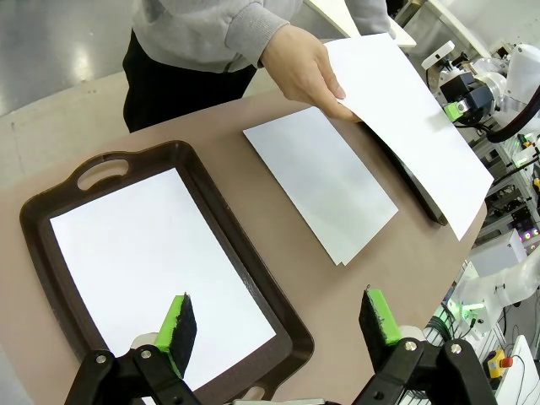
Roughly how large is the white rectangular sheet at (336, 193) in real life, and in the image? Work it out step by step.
True size ≈ 30.0 cm
Opposite edges: (283, 117), (369, 240)
Size in the image = √((369 - 283)² + (240 - 117)²) = 150 px
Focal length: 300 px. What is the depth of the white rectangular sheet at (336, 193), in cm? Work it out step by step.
Distance from the camera = focal length × true size / size in the image = 300 × 30.0 / 150 = 60.0 cm
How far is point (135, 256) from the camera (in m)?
0.384
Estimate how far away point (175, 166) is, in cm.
46.4
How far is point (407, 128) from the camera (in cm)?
37.5
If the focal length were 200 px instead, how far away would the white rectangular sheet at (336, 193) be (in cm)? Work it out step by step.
Distance from the camera = focal length × true size / size in the image = 200 × 30.0 / 150 = 40.0 cm
